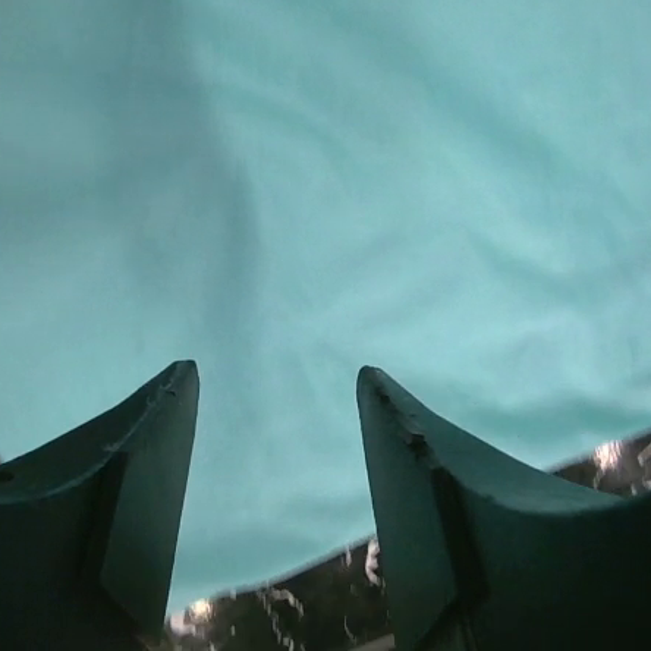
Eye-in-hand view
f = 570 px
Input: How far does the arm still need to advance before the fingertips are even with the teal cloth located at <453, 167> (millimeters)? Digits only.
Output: 89
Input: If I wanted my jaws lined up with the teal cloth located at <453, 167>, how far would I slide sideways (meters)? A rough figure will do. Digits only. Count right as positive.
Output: 0.06
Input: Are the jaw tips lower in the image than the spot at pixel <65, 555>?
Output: no
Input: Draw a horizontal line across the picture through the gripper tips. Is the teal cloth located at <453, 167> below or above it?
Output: above
